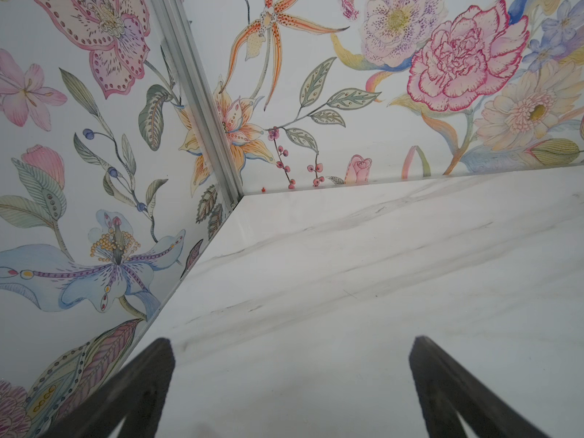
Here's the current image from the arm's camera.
the spot at pixel (529,127) z-depth: 390 mm
sensor-to-spot at pixel (541,59) distance: 348 mm
the spot at pixel (449,374) observed depth: 76 mm
